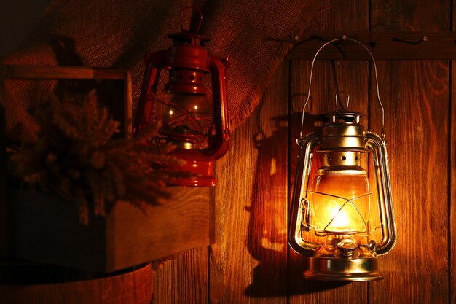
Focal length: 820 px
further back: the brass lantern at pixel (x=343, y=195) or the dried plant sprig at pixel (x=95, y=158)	The brass lantern
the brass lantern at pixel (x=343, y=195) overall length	38.5 cm
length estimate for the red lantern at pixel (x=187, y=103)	26.1 cm
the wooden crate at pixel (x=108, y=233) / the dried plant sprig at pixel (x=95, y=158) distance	10.1 cm
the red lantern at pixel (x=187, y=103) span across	13.5 cm
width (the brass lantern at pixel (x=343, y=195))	15.7 cm
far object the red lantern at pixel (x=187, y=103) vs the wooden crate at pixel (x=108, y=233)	The red lantern
